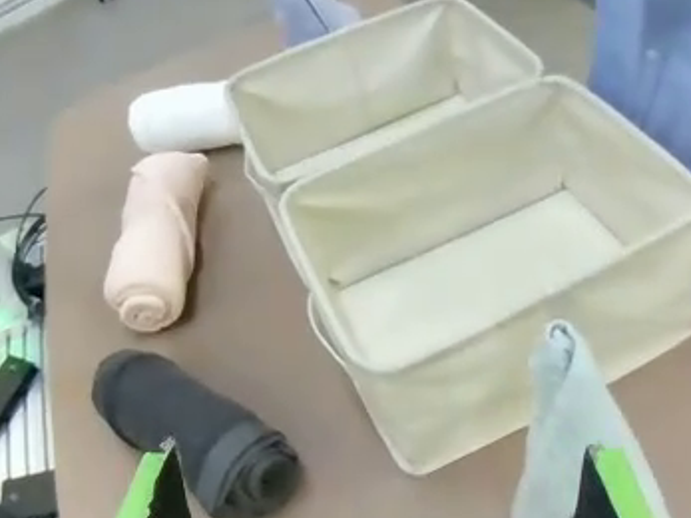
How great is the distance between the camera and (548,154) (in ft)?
2.19

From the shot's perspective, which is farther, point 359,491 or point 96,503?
point 96,503

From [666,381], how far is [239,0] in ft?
10.38

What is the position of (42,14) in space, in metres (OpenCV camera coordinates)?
(-1.861, -1.495, 4.010)

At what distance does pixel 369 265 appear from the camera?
0.68 meters

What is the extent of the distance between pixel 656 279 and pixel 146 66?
9.651 feet

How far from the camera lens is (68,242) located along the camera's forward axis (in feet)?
2.84

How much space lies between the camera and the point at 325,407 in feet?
2.00

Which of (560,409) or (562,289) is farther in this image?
(562,289)

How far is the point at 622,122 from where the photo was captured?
1.802 ft

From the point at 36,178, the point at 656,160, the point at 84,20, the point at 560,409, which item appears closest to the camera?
the point at 560,409

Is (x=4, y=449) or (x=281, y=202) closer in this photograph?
(x=281, y=202)

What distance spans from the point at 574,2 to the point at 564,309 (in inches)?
98.12

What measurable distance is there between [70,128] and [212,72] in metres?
0.24

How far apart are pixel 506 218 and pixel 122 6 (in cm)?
356.4

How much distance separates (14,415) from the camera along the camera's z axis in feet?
2.91

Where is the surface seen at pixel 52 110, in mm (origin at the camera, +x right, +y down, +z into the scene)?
(-1320, -669, 3039)

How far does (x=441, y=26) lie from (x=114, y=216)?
457mm

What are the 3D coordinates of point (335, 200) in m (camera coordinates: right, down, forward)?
(-0.009, -0.050, 0.619)

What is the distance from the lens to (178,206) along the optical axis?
755mm

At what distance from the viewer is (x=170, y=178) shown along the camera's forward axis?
0.77 m

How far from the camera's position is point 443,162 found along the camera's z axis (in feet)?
2.08

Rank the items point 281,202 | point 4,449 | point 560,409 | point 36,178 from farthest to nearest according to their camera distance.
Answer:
point 36,178, point 4,449, point 281,202, point 560,409
